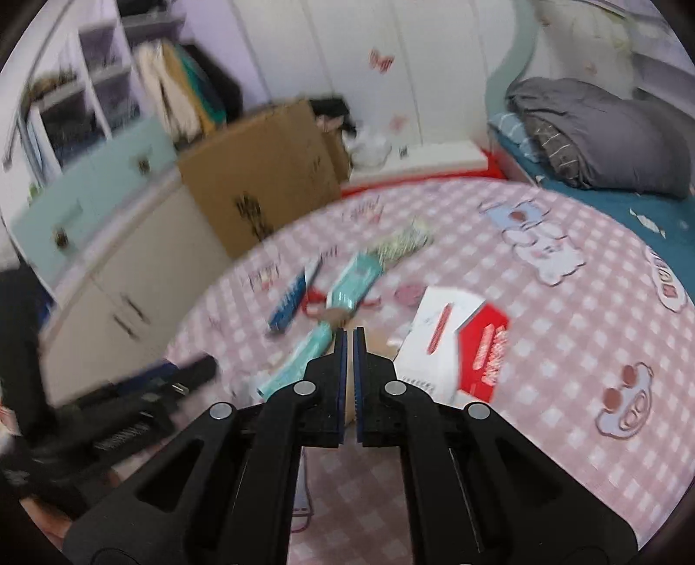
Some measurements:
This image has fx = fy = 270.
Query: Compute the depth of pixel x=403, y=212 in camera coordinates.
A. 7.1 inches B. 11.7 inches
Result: B
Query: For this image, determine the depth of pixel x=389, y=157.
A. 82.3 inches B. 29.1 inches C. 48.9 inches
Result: C
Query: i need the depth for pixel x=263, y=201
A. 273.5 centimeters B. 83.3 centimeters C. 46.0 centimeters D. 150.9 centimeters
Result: B
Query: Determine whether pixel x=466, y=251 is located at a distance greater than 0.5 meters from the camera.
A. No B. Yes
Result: A
